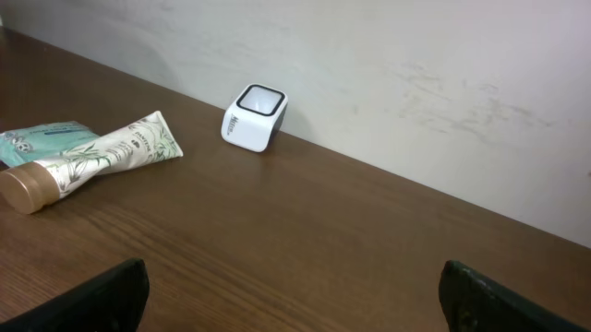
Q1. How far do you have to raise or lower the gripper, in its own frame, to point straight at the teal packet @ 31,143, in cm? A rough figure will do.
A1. You'd move 5 cm down.

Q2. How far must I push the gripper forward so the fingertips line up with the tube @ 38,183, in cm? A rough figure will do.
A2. Something like 19 cm.

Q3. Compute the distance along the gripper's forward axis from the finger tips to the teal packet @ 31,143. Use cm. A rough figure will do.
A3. 25 cm from the fingertips.

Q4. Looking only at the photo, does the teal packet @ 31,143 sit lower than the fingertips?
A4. No.

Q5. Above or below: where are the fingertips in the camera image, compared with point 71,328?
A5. The fingertips appear above point 71,328 in the camera image.

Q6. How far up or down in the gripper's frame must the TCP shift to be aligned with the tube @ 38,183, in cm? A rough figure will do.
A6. Go 7 cm down.

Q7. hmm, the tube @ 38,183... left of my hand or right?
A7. Left, I think.

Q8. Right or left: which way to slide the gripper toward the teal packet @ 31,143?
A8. Confirmed: left.

